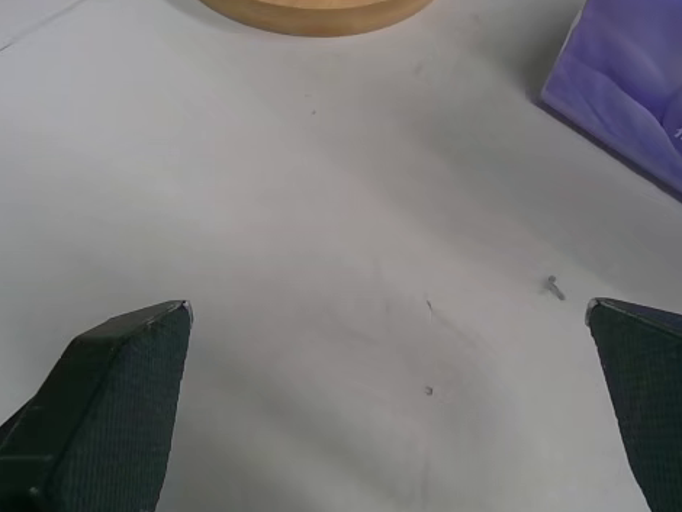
**Find which of the point at [305, 435] and the point at [409, 244] lies farther from the camera.**
the point at [409, 244]

**How far from the camera would you say the point at [99, 216] is?**
17.9 cm

**Give me the depth of the point at [90, 25].**
23.1 cm

**Depth estimate for the point at [68, 472], please.**
5.8 cm

**Estimate how far from the lens the point at [173, 372] is.**
9.1 cm

**what is distance of the point at [662, 73] to the camera**
17.8 cm

**Distance between the point at [90, 25] and the point at [68, 472] please**
21.9 cm

